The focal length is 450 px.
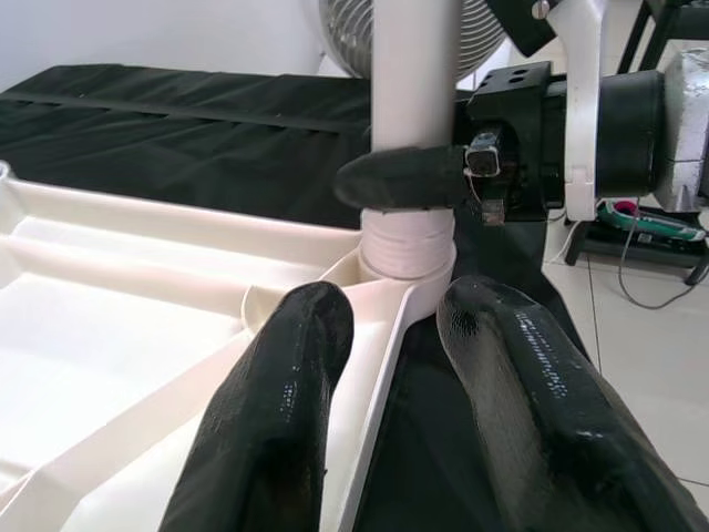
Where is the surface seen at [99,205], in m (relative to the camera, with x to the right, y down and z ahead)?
(-0.172, -0.040, 0.296)

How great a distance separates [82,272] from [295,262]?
0.130 meters

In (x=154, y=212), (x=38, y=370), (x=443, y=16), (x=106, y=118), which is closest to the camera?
(x=443, y=16)

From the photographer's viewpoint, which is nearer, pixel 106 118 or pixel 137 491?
pixel 137 491

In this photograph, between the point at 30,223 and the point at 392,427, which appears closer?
the point at 392,427

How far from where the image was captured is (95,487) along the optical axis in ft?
0.594

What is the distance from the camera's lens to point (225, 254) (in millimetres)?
282

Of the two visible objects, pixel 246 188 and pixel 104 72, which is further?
pixel 104 72

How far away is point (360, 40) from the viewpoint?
0.481m

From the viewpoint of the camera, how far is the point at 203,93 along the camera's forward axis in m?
0.481

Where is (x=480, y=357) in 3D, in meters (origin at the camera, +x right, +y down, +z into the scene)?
(0.021, 0.016, 0.079)

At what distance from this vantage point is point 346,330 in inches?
3.64

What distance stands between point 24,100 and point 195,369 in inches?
18.88

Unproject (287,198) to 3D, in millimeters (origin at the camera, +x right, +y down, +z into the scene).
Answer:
(-53, -49, 330)

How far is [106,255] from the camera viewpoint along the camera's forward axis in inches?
10.76

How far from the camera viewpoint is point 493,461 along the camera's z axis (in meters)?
0.075

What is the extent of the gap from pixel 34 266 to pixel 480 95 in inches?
11.07

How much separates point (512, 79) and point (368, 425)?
0.484ft

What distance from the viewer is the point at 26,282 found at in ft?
0.920

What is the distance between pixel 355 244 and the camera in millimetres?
260

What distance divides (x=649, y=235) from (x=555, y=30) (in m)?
1.076

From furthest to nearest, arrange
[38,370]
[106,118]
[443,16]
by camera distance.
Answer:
1. [106,118]
2. [38,370]
3. [443,16]

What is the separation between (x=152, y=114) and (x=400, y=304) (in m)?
0.369
